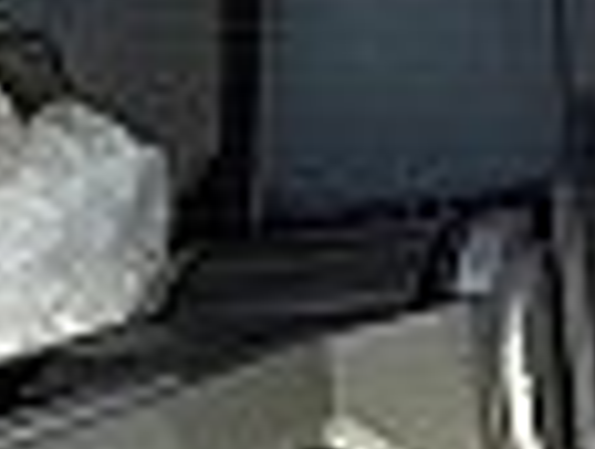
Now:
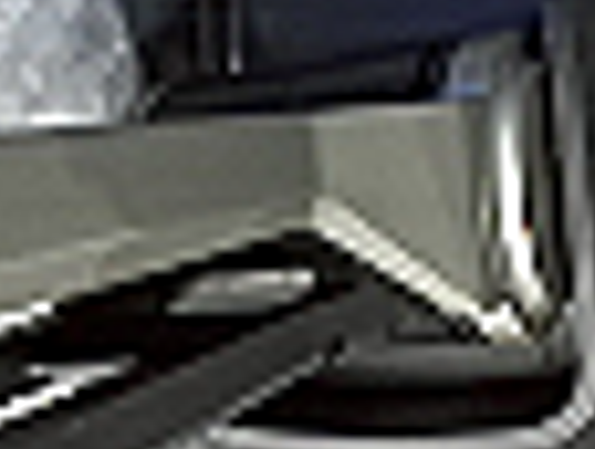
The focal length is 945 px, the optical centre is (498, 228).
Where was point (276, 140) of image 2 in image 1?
[295, 373]
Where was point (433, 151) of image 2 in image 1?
[443, 356]
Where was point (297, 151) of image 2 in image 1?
[314, 378]
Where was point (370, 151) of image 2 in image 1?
[383, 366]
